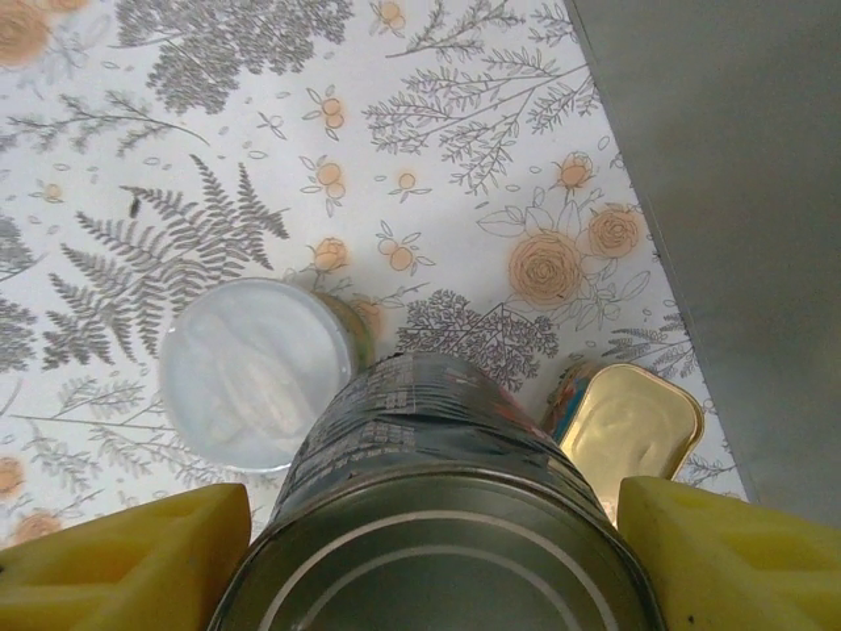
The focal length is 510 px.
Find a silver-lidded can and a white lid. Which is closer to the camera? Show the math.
Silver-lidded can: at (430, 512), depth ≈ 7.8 cm
White lid: at (255, 358), depth ≈ 19.5 cm
Comparison: 7.8 < 19.5
Closer to the camera: silver-lidded can
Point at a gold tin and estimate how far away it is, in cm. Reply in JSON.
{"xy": [620, 421], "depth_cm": 22.6}
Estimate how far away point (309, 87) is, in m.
0.281
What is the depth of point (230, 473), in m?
0.283
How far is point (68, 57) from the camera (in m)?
0.285
